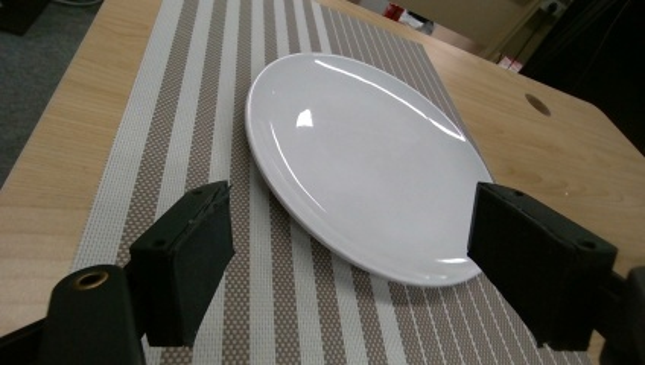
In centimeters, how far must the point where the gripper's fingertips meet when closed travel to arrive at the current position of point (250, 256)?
7.3

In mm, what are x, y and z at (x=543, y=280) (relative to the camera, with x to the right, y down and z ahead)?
(50, 22, 74)

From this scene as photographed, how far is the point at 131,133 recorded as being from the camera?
17.5cm

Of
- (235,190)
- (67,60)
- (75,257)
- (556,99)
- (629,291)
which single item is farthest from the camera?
(67,60)

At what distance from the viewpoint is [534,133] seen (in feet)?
1.396

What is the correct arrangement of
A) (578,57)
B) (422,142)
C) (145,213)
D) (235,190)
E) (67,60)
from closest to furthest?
(145,213) → (235,190) → (422,142) → (67,60) → (578,57)

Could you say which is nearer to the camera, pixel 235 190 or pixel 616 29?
pixel 235 190

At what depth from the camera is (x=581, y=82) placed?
1.326m

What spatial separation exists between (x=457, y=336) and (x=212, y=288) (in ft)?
0.518

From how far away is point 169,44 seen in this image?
22.8 cm

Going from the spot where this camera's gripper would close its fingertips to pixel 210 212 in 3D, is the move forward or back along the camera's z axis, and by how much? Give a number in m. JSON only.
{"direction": "back", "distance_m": 0.032}

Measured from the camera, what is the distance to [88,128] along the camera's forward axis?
16.6 cm

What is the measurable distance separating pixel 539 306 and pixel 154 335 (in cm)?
8.5

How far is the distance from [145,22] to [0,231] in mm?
169

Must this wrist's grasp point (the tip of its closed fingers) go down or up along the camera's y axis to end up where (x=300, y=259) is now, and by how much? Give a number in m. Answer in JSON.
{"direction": "down", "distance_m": 0.033}

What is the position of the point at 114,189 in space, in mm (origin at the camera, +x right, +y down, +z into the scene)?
(-97, 3, 154)

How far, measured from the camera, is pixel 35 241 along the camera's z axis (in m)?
0.129

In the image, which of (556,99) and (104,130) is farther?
(556,99)

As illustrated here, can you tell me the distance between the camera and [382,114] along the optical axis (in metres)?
0.288

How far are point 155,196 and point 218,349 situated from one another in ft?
0.251

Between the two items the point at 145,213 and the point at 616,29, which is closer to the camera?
the point at 145,213

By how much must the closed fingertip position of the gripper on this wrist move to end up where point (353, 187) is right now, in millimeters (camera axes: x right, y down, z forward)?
(11, -4, 107)

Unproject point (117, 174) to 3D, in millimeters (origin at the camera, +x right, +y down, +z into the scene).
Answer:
(-99, -4, 158)

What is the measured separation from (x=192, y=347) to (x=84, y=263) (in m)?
0.055

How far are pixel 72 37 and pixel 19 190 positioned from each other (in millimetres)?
1212

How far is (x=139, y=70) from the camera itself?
20.2 cm

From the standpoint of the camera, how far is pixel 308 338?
15.1cm
